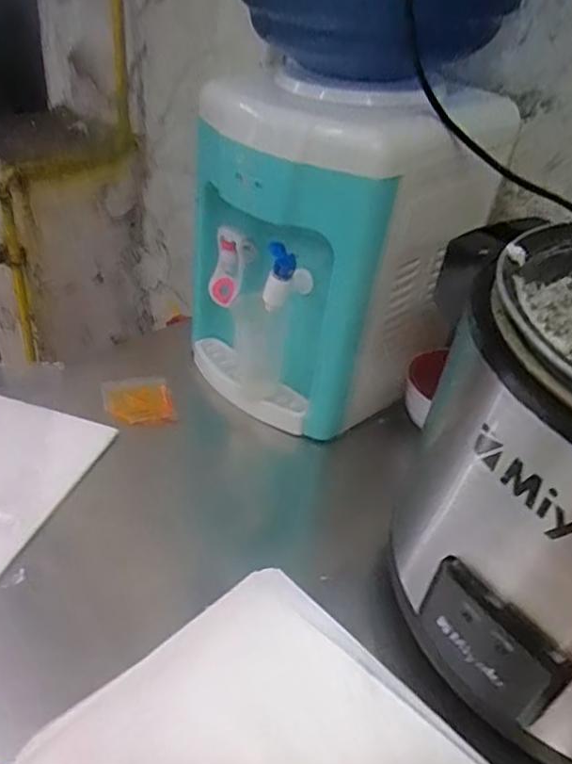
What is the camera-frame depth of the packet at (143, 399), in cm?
81.8
